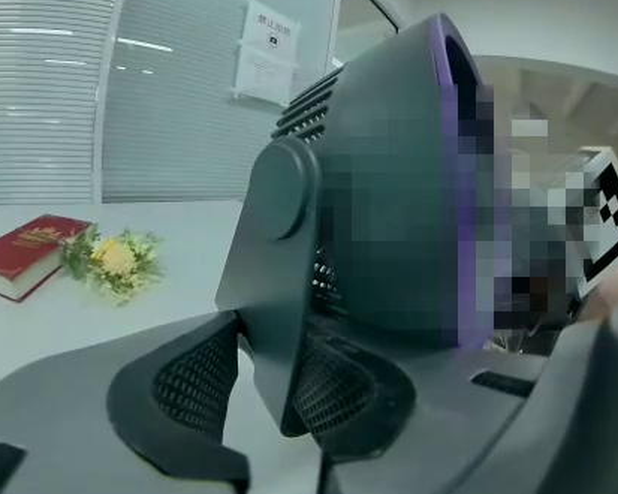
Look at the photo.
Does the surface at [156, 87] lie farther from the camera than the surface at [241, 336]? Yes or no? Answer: yes
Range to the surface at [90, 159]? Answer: roughly 522 mm
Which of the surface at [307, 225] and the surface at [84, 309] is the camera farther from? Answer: the surface at [84, 309]
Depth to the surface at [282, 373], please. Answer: roughly 95 mm
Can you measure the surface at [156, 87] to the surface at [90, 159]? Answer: roughly 377 mm
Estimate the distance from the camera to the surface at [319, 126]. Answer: roughly 85 mm
